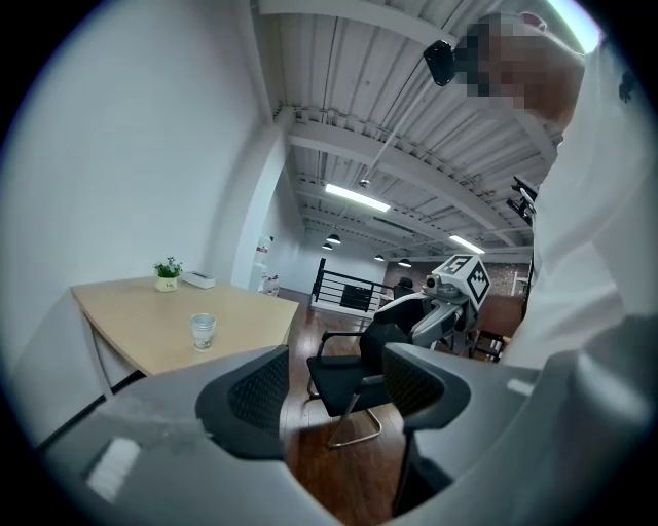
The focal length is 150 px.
Input: Is point <297, 224> in excess of 10 feet from the lens? Reply YES or NO.
Output: YES
Input: Which is the closer of the two, point <261, 191> or point <299, 247>? Reply in plain English.
Output: The nearer one is point <261, 191>.
Input: How far off is point <293, 377> from whoever took this picture in feet? No need to be exact. Reply in plain English.
Output: Roughly 4 feet from the viewpoint.
Input: Guess how far point <247, 190> is from the lens. Measure in feet. No need to be exact. Reply in plain English.
Output: The depth is 5 feet.
